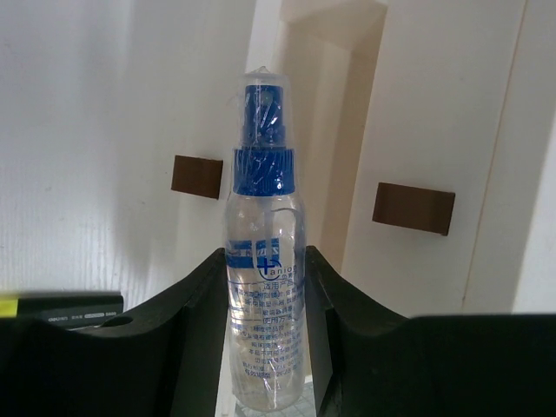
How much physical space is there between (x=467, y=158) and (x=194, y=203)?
0.460ft

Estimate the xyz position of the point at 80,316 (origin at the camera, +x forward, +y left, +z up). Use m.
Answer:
(0.268, 0.157, -0.083)

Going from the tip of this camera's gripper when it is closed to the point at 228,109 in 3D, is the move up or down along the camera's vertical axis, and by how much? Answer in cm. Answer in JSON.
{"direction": "up", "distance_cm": 6.9}

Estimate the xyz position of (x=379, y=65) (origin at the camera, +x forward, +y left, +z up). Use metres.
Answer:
(0.200, -0.058, 0.085)

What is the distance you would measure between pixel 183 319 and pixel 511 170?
0.138 m

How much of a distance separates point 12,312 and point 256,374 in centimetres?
21.3

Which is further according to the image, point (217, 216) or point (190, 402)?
point (217, 216)

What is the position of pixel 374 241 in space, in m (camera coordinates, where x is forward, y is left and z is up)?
(0.195, -0.054, -0.017)

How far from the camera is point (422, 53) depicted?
17.8 centimetres

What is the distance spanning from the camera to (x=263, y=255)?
0.401 feet

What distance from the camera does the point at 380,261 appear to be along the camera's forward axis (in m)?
0.190

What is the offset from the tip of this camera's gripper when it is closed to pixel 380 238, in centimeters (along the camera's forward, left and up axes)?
(4.2, -6.2, 0.4)

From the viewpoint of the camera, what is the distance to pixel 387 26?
19.7 centimetres

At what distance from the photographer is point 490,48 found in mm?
149

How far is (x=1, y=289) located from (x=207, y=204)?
187 mm

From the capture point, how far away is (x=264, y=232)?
0.121 meters

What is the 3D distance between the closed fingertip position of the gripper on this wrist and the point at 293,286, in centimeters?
2.4

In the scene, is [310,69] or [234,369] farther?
[310,69]

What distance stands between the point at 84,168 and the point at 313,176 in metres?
0.177

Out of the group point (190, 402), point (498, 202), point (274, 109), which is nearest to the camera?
point (190, 402)

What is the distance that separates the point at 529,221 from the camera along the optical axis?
133mm

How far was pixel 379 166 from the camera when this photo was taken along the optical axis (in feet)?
0.640

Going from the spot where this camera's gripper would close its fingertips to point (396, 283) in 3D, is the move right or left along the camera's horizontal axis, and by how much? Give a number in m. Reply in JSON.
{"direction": "right", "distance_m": 0.067}

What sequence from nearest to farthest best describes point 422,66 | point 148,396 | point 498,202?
1. point 148,396
2. point 498,202
3. point 422,66

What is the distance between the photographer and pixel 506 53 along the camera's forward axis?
0.472ft

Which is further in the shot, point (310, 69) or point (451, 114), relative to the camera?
point (310, 69)

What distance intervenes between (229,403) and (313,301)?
11.6 centimetres
